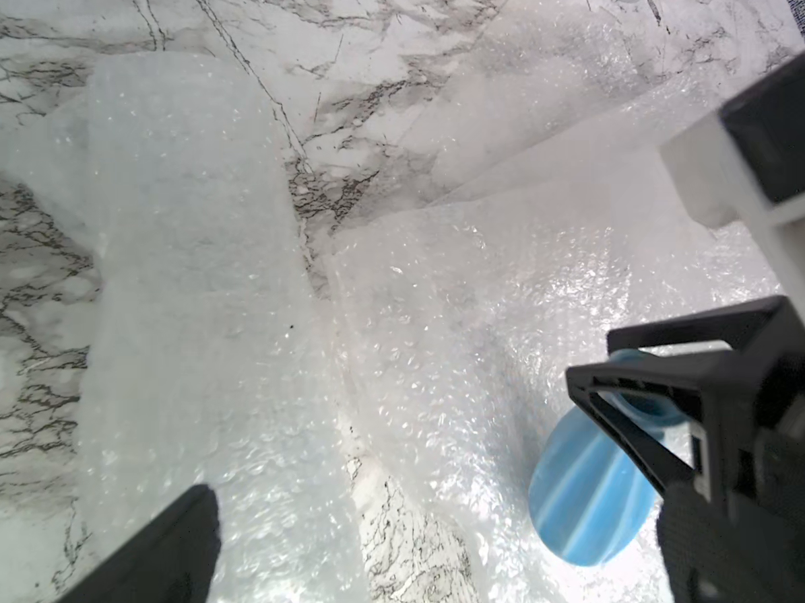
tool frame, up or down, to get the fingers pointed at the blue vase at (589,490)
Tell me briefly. It's down.
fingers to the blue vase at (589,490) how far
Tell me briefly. Estimated at 15.2 centimetres.
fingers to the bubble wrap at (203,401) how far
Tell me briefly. Estimated at 10.2 centimetres.
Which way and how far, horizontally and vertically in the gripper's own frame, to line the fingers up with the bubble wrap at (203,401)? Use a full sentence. It's 8.0 centimetres left and 2.8 centimetres down in the gripper's frame.
